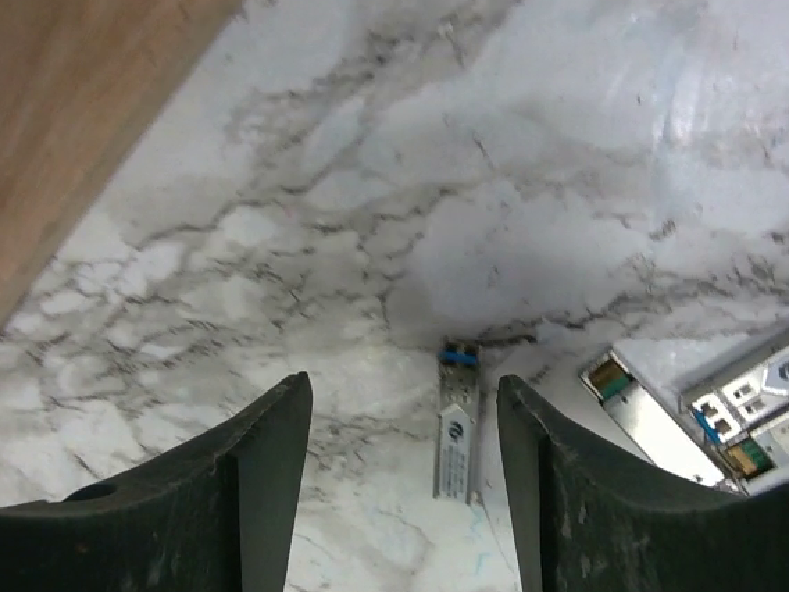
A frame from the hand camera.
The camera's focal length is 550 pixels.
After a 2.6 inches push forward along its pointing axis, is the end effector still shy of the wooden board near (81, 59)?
yes
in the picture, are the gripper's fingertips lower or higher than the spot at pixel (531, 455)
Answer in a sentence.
The gripper's fingertips are higher in the picture.
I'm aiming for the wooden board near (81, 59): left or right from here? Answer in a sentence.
To grasp the wooden board near (81, 59), the jaws have to slide left.
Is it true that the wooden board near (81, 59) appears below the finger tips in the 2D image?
No.
